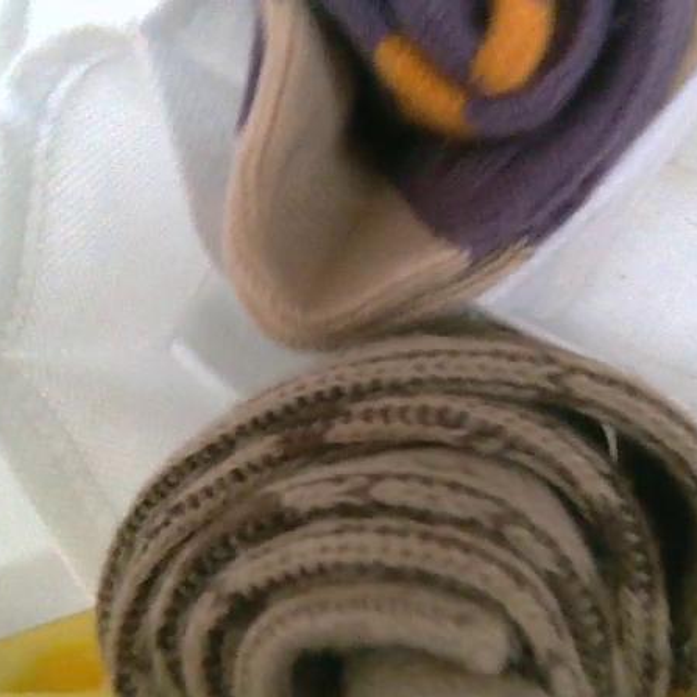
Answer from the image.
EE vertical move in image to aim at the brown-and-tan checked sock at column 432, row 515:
up
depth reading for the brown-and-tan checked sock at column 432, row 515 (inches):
2.1
